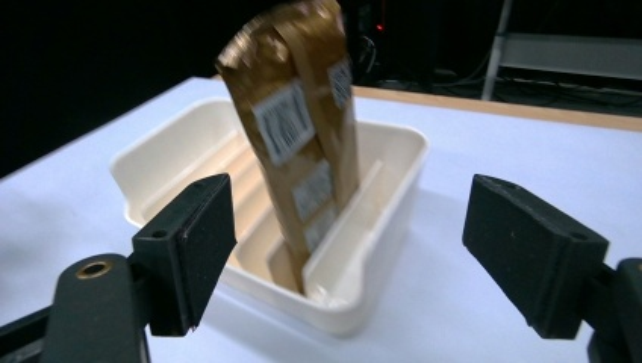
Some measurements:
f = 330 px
Give a pixel on the packet, and its distance along the optical axis in m. Answer: (303,142), 0.18 m
Between pixel (135,217) and pixel (235,307), what's the distance? Answer in m. No need to be exact. Answer: Going straight from pixel (135,217) to pixel (235,307) covers 0.11 m.
